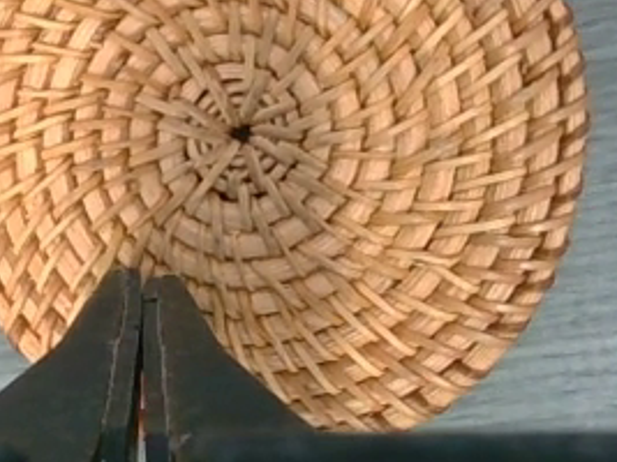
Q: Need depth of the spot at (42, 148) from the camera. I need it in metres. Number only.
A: 0.146
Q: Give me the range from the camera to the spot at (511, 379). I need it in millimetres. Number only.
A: 156
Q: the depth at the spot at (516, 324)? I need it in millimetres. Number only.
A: 145
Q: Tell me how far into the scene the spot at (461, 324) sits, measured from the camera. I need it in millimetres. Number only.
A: 145
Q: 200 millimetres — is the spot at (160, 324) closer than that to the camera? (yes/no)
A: Yes.
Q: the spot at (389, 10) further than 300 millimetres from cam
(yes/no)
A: No.
